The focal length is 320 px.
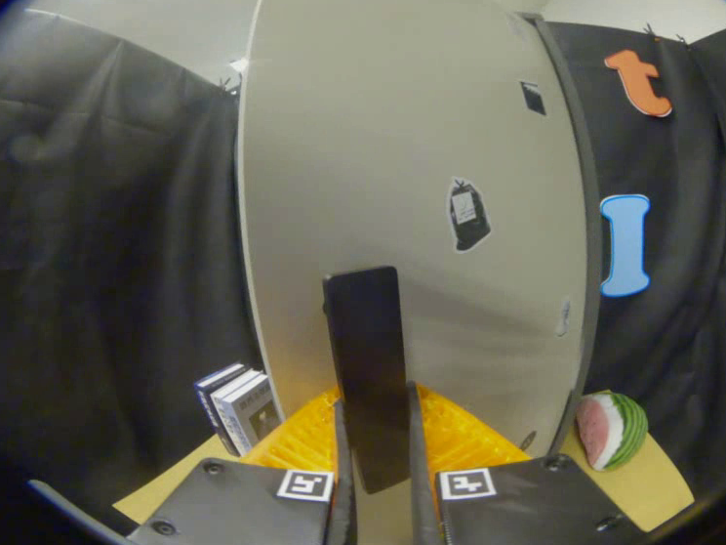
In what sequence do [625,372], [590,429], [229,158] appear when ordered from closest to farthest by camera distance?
1. [590,429]
2. [625,372]
3. [229,158]

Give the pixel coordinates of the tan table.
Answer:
(655, 482)

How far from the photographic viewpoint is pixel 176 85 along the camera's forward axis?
69.4 cm

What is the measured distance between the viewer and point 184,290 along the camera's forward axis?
2.602ft

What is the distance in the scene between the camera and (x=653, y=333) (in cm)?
61.9

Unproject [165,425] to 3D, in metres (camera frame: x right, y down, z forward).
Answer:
(-0.541, 0.474, 0.641)

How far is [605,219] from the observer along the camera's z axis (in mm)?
631

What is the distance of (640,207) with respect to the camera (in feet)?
1.89

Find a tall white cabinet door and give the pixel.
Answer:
[401,168]

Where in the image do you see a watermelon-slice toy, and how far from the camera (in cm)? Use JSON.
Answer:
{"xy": [612, 429], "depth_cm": 43.0}

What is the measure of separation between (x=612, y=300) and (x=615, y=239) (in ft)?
0.62

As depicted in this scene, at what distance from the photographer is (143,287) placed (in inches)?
26.69

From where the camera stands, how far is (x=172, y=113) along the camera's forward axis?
71.1 centimetres

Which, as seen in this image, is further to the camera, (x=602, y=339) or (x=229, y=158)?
(x=229, y=158)

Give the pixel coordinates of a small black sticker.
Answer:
(466,216)

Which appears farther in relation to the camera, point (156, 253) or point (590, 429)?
point (156, 253)

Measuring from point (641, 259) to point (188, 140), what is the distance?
135.4 centimetres

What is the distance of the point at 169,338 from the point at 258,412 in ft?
1.13

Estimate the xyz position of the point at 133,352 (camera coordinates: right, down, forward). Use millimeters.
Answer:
(-578, 232, 623)

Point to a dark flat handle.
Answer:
(364, 354)

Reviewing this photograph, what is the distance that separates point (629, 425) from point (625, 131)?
0.83m

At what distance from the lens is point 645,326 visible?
63.0cm
